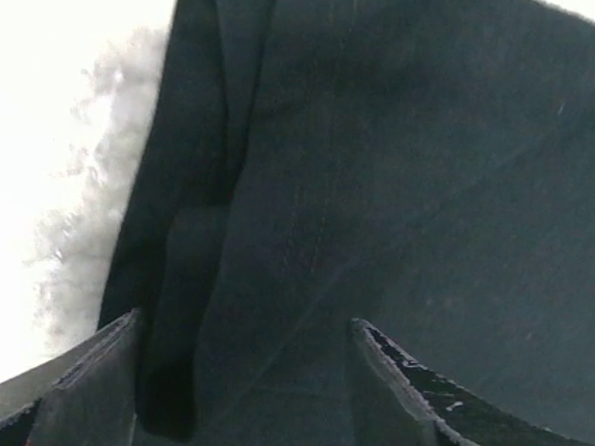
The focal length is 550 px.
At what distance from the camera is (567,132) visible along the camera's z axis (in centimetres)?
18.2

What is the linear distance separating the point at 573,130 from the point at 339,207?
8.5cm

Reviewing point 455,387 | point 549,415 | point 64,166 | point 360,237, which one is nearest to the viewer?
point 455,387

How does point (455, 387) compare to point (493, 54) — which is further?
point (493, 54)

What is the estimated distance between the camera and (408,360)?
111 mm

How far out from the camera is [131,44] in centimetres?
14.0

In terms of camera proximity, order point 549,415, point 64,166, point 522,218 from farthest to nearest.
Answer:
point 549,415 → point 522,218 → point 64,166

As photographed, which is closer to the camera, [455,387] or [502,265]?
[455,387]

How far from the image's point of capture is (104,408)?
0.108 m

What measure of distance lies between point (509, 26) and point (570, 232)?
0.252ft

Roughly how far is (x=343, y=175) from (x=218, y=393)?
0.072m

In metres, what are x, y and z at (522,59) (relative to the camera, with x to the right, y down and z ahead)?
(0.064, -0.046, 0.164)

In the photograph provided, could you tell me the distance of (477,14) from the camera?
0.154m

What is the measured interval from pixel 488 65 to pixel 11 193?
0.133m

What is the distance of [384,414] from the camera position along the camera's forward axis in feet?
0.326

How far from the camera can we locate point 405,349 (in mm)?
185

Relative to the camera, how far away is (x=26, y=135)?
0.135m

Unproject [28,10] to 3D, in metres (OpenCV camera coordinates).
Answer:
(-0.064, -0.050, 0.130)

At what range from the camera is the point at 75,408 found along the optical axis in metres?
0.092

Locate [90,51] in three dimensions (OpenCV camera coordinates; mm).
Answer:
(-51, -43, 137)

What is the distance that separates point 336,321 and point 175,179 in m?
0.068

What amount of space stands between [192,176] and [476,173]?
8.7 centimetres
